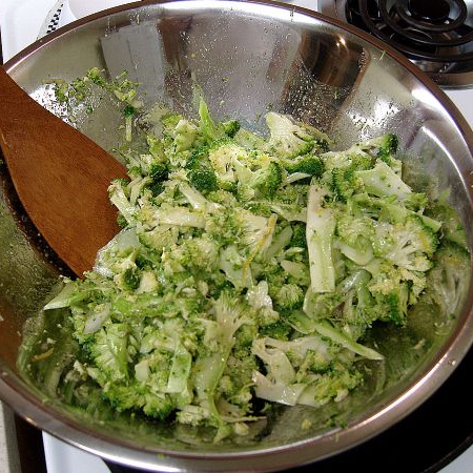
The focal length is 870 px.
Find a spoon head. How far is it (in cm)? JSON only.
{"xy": [60, 183], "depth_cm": 45.5}
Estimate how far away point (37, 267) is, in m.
0.450
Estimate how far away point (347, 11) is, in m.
0.564
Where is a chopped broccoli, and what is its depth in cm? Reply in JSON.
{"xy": [248, 271], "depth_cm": 42.5}
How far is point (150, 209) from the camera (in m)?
0.448
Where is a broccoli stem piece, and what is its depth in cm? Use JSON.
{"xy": [320, 241], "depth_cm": 43.0}
